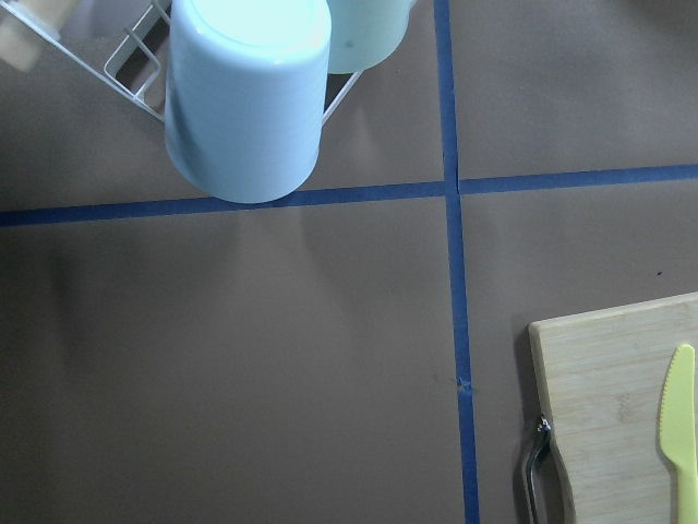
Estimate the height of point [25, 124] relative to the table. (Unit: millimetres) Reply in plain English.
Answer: It's 0 mm up.
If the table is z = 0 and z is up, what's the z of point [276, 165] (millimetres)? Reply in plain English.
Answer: It's 114 mm up.
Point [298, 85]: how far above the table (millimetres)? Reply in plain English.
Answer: It's 145 mm up.
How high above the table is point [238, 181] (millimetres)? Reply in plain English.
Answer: It's 109 mm up.
